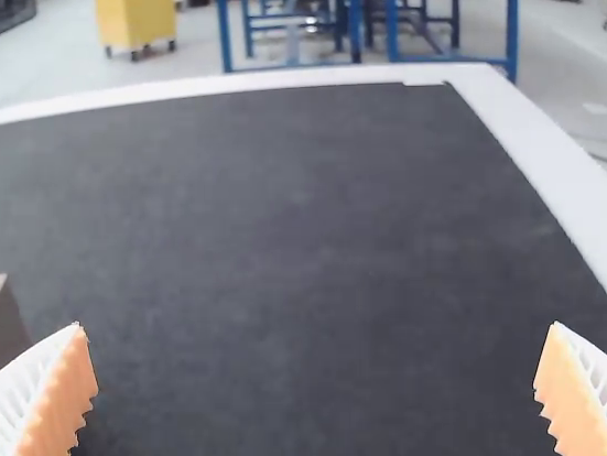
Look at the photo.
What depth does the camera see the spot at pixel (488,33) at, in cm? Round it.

approx. 421 cm

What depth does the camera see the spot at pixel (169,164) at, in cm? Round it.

approx. 70 cm

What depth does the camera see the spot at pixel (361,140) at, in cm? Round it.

approx. 72 cm

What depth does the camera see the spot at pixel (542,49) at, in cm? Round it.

approx. 407 cm

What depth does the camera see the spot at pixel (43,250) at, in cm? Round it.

approx. 54 cm

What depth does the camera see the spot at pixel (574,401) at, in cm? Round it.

approx. 11 cm

